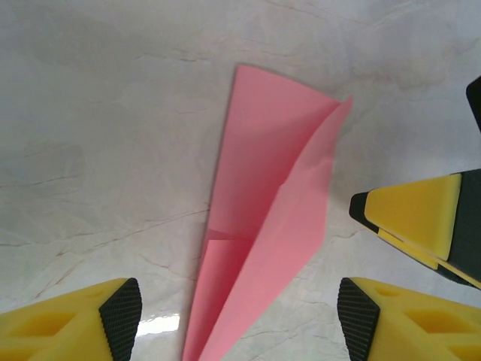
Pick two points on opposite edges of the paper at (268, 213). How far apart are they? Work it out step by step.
Real size ~ 16.1 cm
Opposite edges: (245, 330), (295, 82)
Size in pixels = sqrt((295 - 245)**2 + (330 - 82)**2) = 253 px
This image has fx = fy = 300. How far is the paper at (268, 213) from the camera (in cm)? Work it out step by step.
Depth = focal length * real size / size in pixels = 300 * 16.1 / 253 = 19.1 cm
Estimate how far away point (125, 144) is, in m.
0.139
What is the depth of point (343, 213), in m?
0.225
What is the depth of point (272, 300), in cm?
19.1
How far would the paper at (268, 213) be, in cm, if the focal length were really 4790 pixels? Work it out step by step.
Depth = focal length * real size / size in pixels = 4790 * 16.1 / 253 = 304.8 cm
